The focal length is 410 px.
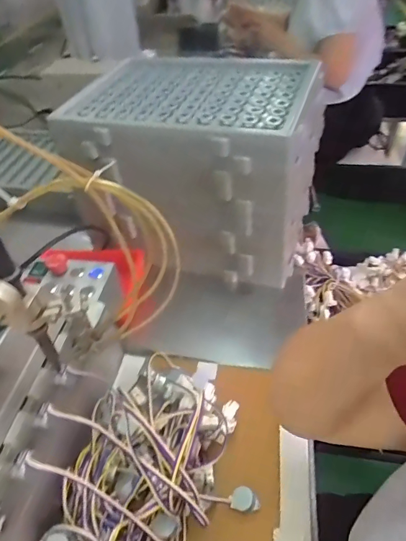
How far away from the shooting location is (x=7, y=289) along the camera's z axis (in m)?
0.299

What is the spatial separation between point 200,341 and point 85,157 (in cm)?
44.7

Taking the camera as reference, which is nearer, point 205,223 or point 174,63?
point 205,223

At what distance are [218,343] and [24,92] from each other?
1.211 m

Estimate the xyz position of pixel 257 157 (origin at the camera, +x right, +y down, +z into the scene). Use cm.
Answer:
(7.6, -15.8, 57.2)

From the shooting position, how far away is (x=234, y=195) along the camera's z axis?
63.5 cm

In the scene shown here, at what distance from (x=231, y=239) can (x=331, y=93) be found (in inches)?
32.97

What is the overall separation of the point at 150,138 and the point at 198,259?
0.237m

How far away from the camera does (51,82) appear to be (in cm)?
109.9

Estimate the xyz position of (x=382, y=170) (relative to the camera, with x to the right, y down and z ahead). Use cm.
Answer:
(59.0, -32.9, 134.7)

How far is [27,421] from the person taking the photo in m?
0.367

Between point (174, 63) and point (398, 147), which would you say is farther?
point (398, 147)

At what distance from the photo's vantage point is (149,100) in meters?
0.721

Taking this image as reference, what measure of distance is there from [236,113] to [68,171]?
41.2 cm

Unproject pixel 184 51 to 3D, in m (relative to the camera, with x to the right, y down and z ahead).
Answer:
(-0.058, -0.671, 1.255)

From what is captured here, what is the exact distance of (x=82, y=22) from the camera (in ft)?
3.609

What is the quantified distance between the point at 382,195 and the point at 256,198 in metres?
0.884

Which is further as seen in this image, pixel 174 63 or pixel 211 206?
pixel 174 63

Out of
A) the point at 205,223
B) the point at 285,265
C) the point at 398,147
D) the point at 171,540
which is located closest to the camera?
the point at 171,540

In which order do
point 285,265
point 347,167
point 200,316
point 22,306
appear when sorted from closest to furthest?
point 22,306 → point 285,265 → point 200,316 → point 347,167

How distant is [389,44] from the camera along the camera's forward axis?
2.059 meters

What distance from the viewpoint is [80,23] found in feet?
3.611

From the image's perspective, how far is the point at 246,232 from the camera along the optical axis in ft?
2.297
